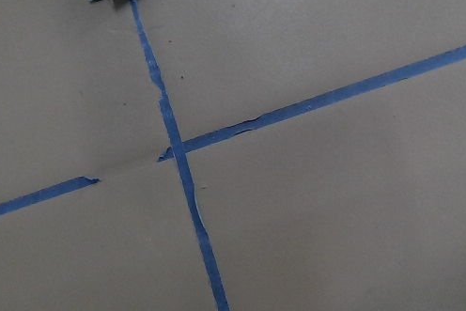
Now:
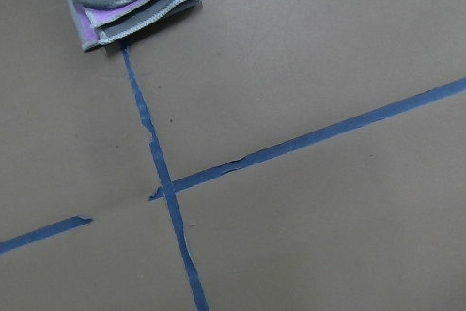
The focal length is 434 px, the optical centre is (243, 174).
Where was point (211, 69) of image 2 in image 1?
[226, 22]
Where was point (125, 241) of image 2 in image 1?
[133, 202]
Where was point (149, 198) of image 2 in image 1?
[159, 159]
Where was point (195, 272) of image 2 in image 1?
[206, 235]
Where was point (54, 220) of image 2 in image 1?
[59, 180]
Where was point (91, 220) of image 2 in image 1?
[97, 181]
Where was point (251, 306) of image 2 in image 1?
[263, 272]
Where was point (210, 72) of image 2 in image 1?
[224, 26]
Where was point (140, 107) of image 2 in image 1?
[149, 62]
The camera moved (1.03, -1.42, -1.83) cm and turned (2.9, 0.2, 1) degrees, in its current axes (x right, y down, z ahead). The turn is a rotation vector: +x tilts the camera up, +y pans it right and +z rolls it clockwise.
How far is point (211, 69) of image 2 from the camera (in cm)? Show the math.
Match in image 1: (226, 22)
Lens distortion: small
Corrected for the turn = (226, 22) rotated by (-2.9, -0.2, -1) degrees = (222, 47)
Parallax in y = 47 - 69 = -22 px
Pixels from centre = 47 - 174 = -127 px
Depth = (focal length × move down - pixels from centre × move ahead) / parallax = (434 × (-1.42) - (-127) × (-1.83)) / (-22) = (-616.28 - 232.41) / (-22) = -848.69 / (-22) = 38.6 cm
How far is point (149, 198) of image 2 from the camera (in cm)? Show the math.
Match in image 1: (159, 159)
Lens distortion: small
Corrected for the turn = (159, 159) rotated by (-2.9, -0.2, -1) degrees = (157, 182)
Parallax in y = 182 - 198 = -16 px
Pixels from centre = 182 - 174 = 8 px
Depth = (focal length × move down - pixels from centre × move ahead) / parallax = (434 × (-1.42) - 8 × (-1.83)) / (-16) = (-616.28 - (-14.64)) / (-16) = -601.64 / (-16) = 37.6 cm
